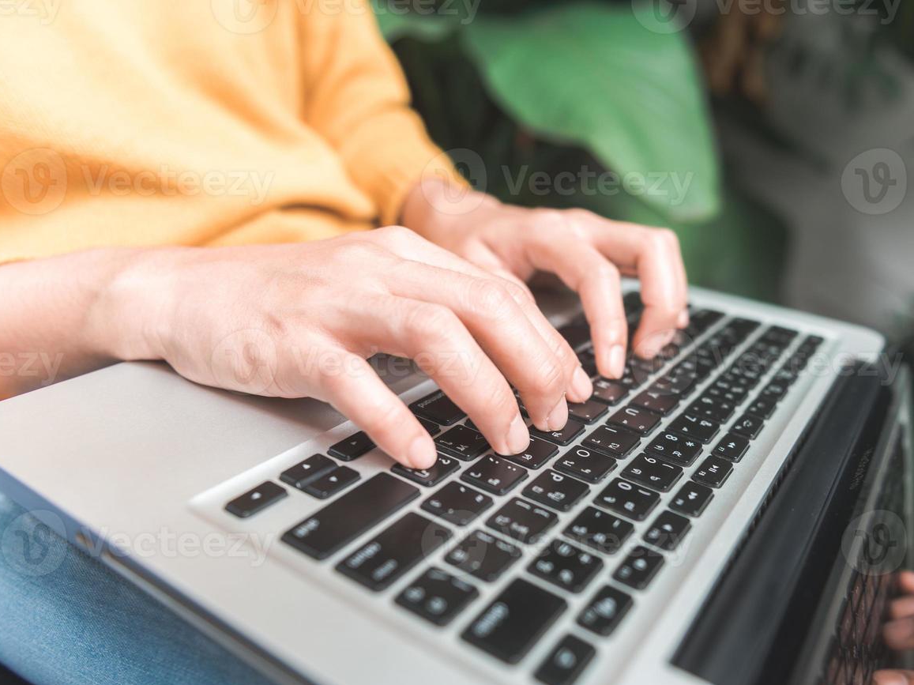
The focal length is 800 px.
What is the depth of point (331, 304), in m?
0.29
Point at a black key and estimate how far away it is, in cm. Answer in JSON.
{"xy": [351, 515], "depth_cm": 24.8}
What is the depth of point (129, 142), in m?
0.40
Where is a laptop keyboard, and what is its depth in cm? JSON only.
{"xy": [551, 493], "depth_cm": 27.1}
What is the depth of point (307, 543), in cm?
23.4
